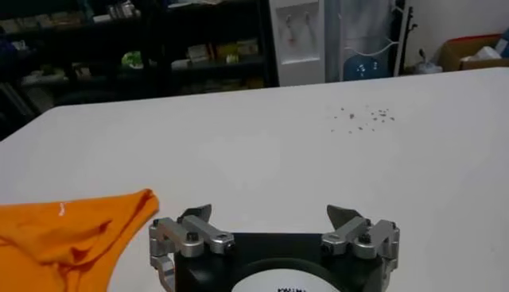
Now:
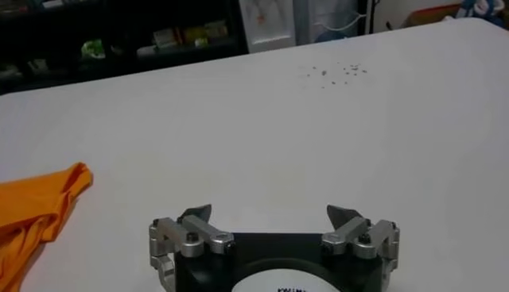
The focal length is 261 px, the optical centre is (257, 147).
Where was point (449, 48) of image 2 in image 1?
[482, 100]
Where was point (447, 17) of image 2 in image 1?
[485, 47]
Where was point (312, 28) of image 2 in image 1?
[342, 52]
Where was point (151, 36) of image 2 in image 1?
[185, 50]
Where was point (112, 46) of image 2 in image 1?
[150, 59]
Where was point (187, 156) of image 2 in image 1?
[215, 190]
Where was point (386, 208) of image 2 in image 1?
[404, 271]
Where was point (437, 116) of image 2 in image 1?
[464, 176]
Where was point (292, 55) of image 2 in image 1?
[321, 92]
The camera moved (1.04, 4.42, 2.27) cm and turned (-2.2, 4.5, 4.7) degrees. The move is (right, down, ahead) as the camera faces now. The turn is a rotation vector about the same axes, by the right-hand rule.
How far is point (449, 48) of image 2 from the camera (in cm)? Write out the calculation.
In image 1: (482, 100)
Lens distortion: small
Corrected for the turn = (482, 100) rotated by (2.2, -4.5, -4.7) degrees = (446, 76)
Disparity in y = 76 - 48 = 28 px
Pixels from centre = 76 - 147 = -71 px
Depth = (focal length * move down - pixels from centre * move ahead) / disparity = (261 * 4.42 - (-71) * 2.27) / 28 = (1153.62 - (-161.17)) / 28 = 1314.79 / 28 = 47.0 cm
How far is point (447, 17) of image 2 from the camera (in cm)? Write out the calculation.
In image 1: (485, 47)
Lens distortion: small
Corrected for the turn = (485, 47) rotated by (2.2, -4.5, -4.7) degrees = (446, 25)
Disparity in y = 25 - 17 = 8 px, too small to triangulate
Estimated depth: about 166.2 cm
